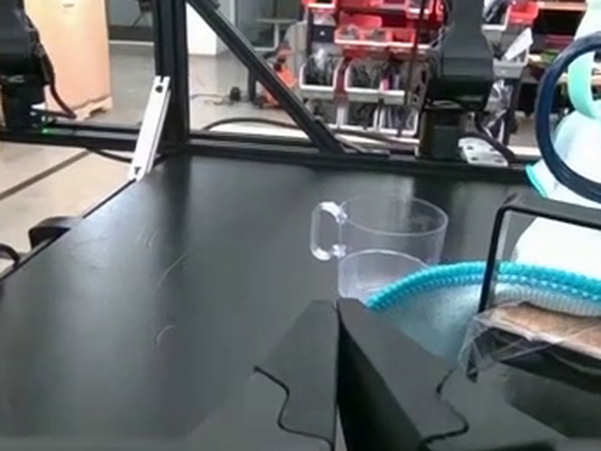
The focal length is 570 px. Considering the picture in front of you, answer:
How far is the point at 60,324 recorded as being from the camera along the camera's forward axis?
0.39 meters

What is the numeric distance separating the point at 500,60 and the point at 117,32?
3258 mm

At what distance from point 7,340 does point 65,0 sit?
3541 mm

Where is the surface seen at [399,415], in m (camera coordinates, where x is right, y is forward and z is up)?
(0.011, 0.065, -0.022)

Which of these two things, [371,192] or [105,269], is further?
[371,192]

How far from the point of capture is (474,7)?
66.7 centimetres

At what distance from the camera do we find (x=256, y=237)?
1.762 feet

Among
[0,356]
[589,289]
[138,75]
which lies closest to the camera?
[589,289]

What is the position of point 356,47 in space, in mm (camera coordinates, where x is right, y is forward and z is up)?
(226, 2308, 726)

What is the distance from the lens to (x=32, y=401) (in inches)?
12.64

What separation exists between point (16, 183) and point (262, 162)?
2611mm

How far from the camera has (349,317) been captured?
0.310 feet

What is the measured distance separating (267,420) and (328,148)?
701 mm

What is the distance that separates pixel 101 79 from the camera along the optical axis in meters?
3.69

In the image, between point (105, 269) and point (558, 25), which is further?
point (558, 25)

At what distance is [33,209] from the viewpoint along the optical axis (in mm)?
2613

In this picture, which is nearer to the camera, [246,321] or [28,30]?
[246,321]

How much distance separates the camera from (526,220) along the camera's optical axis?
0.27 m

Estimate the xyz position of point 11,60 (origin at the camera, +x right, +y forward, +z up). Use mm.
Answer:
(-405, 764, 231)

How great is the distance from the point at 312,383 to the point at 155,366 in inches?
12.23

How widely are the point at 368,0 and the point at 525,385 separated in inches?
92.95

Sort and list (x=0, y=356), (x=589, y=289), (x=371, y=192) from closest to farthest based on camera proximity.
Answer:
(x=589, y=289)
(x=0, y=356)
(x=371, y=192)

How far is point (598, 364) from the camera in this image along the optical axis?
5.58 inches
